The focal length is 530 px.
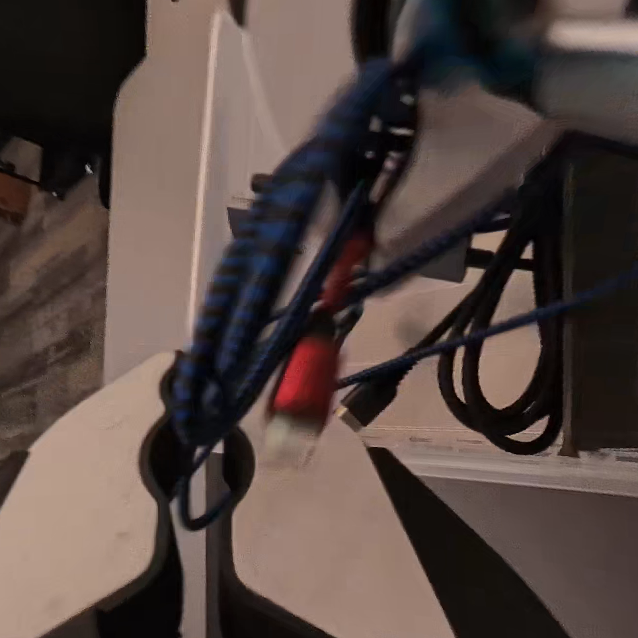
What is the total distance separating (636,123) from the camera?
8.0 cm

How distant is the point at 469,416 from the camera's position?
0.177 metres

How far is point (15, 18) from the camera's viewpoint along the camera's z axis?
0.676 metres

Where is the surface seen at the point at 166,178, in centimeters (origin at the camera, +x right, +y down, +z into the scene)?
(-13.9, -12.1, 47.5)

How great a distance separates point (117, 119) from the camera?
56.5cm

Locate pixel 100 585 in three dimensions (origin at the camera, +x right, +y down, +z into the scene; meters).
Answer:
(-0.029, 0.035, 0.062)

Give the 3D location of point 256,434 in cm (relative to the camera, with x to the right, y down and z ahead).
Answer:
(-1.2, 2.1, 9.4)

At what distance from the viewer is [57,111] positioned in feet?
2.152

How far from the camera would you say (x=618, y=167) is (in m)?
0.220

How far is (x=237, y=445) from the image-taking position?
0.095 meters

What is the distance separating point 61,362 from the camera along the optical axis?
2127 millimetres

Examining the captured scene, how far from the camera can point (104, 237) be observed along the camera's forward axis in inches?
81.09
